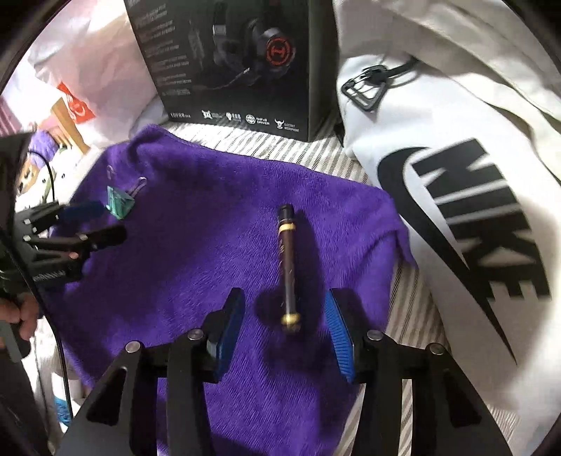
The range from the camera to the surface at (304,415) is ten centimetres.
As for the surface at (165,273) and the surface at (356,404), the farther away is the surface at (165,273).
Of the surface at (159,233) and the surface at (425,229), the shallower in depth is the surface at (425,229).
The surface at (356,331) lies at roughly eight centimetres from the camera.
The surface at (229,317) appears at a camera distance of nine centimetres.
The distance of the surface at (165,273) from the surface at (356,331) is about fourteen centimetres.
